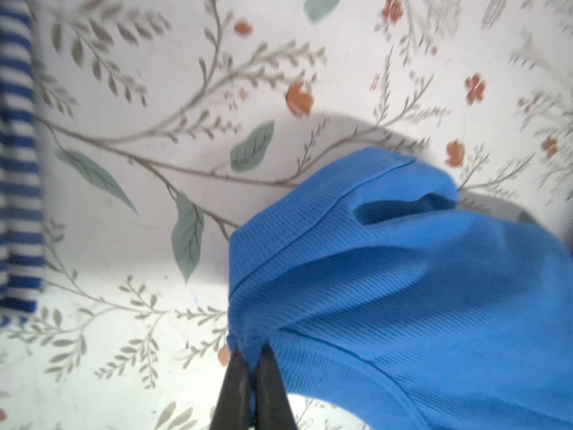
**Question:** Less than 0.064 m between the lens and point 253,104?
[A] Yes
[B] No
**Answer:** [B] No

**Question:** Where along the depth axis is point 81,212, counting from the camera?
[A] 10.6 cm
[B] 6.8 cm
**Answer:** [A] 10.6 cm

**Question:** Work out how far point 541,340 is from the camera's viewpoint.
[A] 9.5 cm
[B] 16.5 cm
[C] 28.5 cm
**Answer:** [B] 16.5 cm

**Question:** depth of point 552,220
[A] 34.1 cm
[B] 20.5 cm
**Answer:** [B] 20.5 cm

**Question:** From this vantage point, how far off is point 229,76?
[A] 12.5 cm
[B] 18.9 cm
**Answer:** [A] 12.5 cm

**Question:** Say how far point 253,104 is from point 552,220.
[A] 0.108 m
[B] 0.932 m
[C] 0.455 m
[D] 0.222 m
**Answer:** [D] 0.222 m

